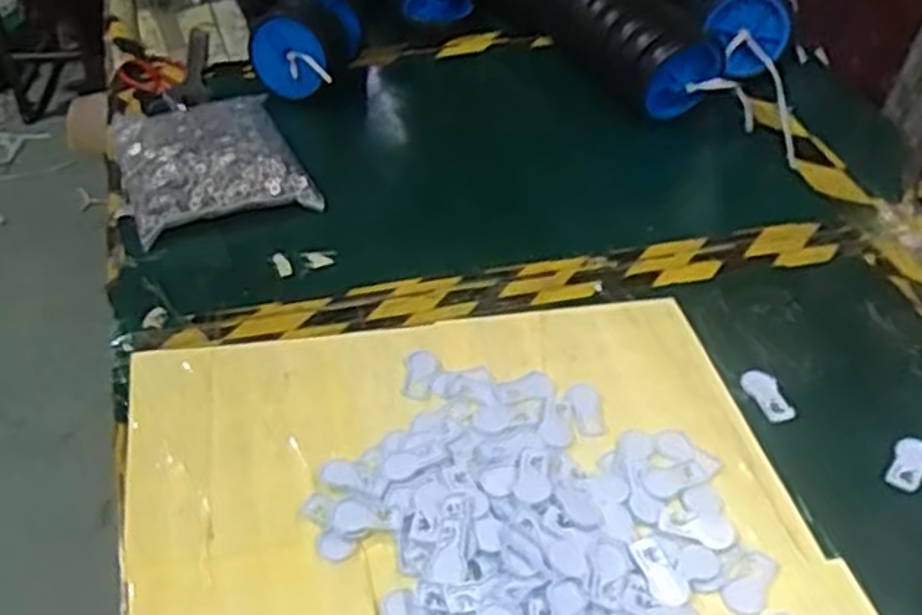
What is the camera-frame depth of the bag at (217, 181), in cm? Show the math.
Edge pixels: (120, 186), (290, 148)
Real span across the view ≈ 23.6 cm
Span in pixels = √((290 - 120)² + (186 - 148)²) = 174 px
Focal length ≈ 890 px
Distance from the camera = focal length · real span / span in pixels = 890 · 23.6 / 174 = 120.7 cm
